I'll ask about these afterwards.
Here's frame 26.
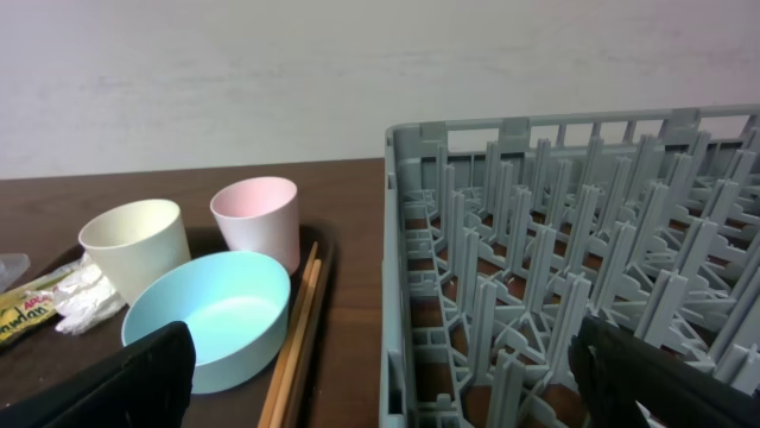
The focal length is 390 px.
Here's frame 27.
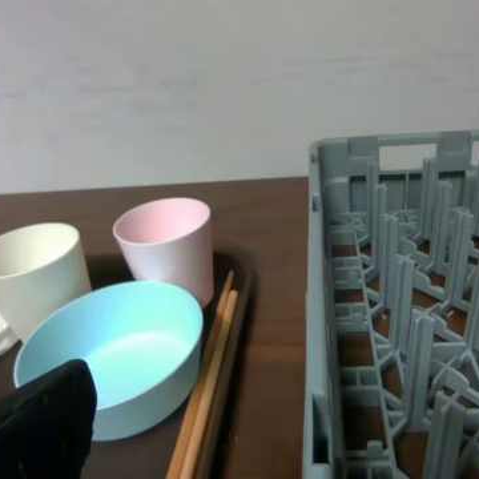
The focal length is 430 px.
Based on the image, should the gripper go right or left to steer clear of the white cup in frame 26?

right

